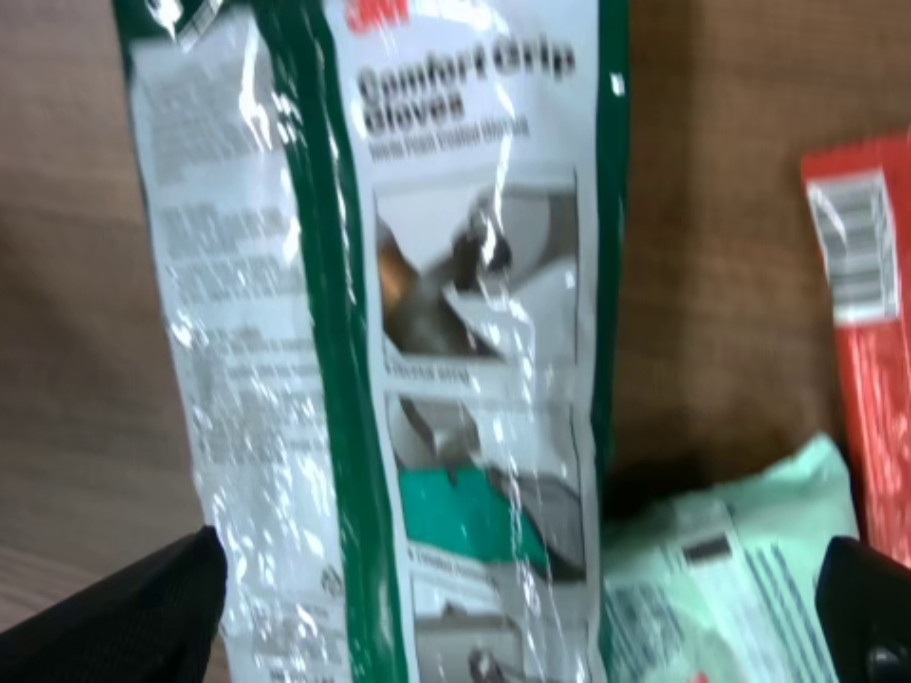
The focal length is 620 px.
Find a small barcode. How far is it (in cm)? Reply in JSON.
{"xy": [851, 200], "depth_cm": 13.6}
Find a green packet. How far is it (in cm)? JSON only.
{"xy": [714, 560], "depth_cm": 14.2}
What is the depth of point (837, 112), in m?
0.142
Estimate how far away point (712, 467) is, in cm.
16.4
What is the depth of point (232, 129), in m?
0.156
